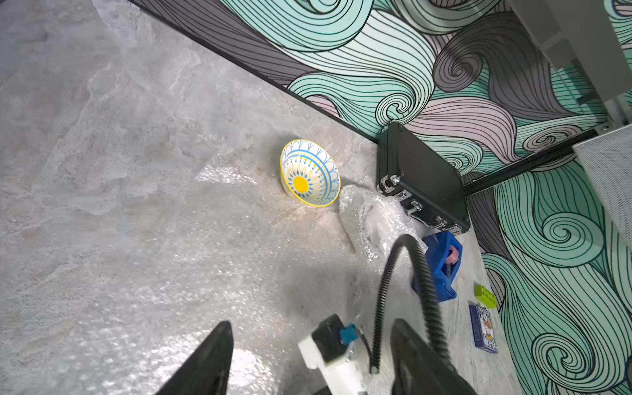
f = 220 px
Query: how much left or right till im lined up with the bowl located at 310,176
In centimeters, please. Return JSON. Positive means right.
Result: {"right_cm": -0.4}
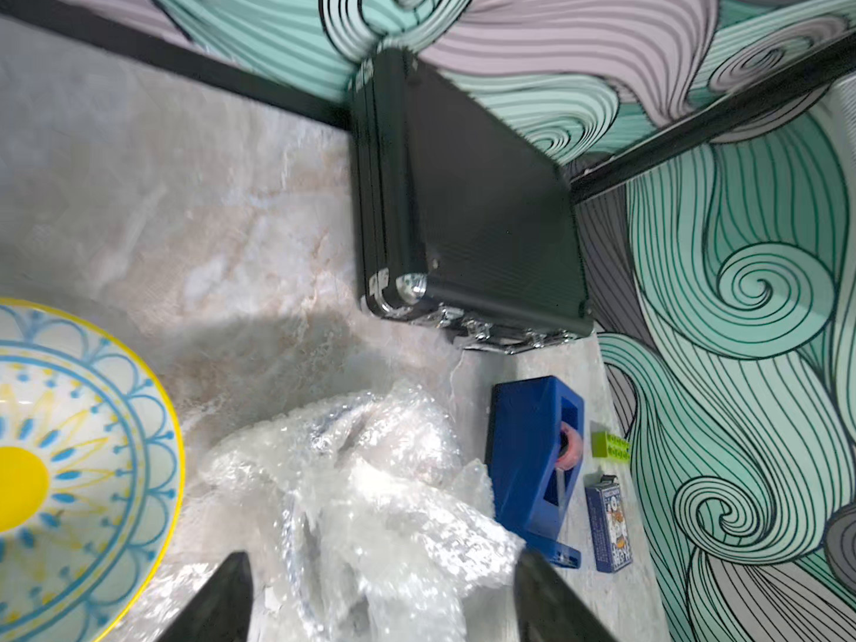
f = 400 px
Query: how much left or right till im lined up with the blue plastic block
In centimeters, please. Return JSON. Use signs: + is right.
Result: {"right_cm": 13.7}
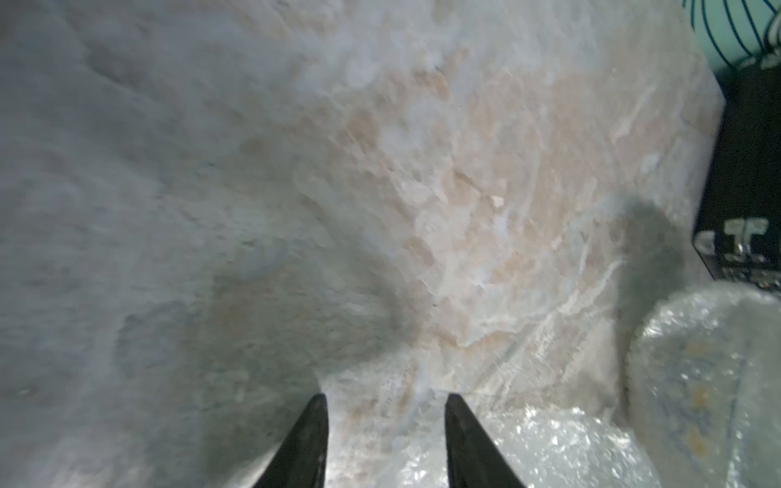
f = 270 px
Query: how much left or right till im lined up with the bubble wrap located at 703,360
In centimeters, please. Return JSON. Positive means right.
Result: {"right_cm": 18.0}
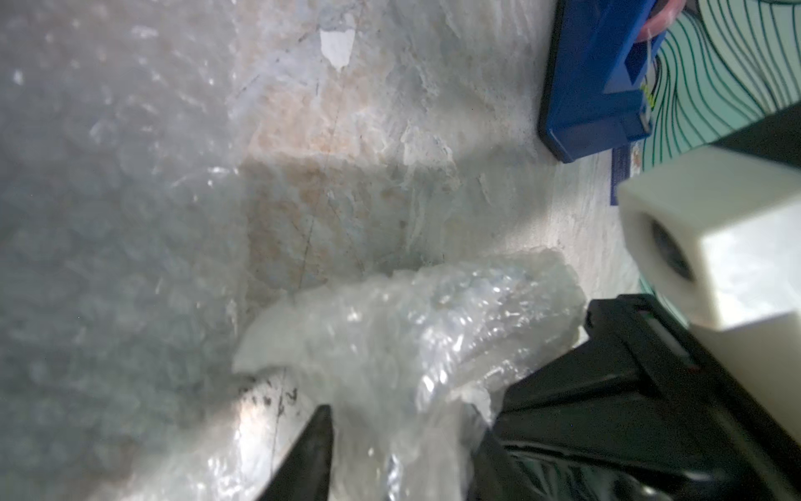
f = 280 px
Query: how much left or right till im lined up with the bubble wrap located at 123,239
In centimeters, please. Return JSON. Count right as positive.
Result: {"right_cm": -8.2}
